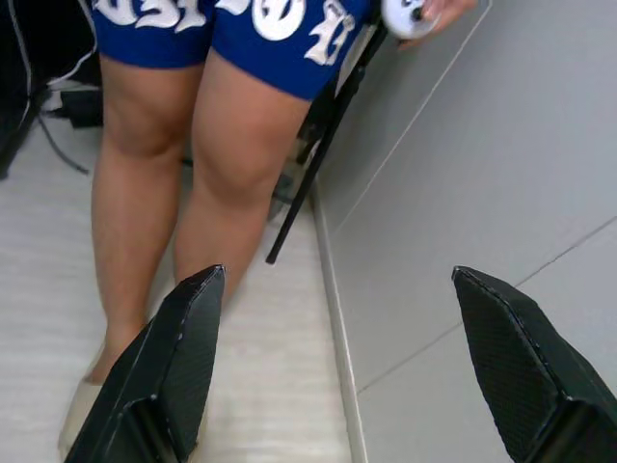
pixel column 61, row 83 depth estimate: 1.03 m
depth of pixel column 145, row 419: 0.07 m
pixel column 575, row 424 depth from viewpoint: 0.07 m
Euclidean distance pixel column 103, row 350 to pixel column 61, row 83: 0.75 m
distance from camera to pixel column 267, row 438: 0.76 m
